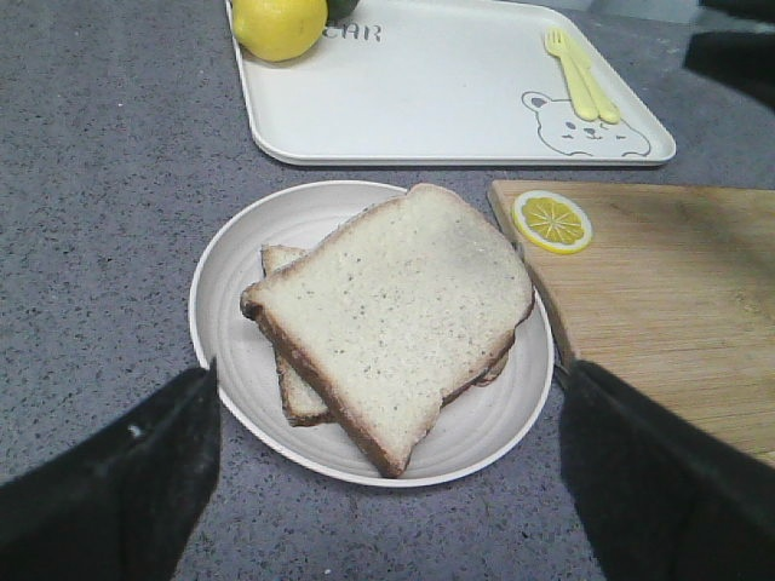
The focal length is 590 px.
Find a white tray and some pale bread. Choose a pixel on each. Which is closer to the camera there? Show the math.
White tray: pixel (448, 98), depth ≈ 54.0 cm
Pale bread: pixel (400, 304), depth ≈ 30.1 cm
Depths: 30.1 < 54.0
Answer: pale bread
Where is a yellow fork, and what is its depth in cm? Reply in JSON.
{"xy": [575, 76], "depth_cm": 61.3}
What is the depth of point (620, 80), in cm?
61.0
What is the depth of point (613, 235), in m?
0.444
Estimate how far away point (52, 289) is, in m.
0.315
